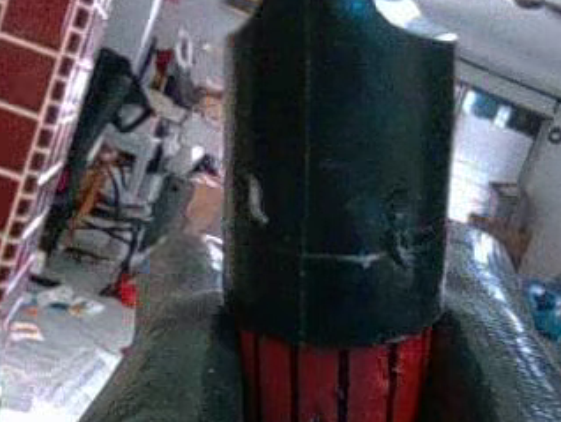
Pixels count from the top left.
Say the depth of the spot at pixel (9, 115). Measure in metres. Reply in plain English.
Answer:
The spot at pixel (9, 115) appears at a camera distance of 0.510 meters.
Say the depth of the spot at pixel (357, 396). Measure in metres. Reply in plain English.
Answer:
The spot at pixel (357, 396) appears at a camera distance of 0.069 meters.
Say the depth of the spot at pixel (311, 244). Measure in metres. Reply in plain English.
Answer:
The spot at pixel (311, 244) appears at a camera distance of 0.065 meters.
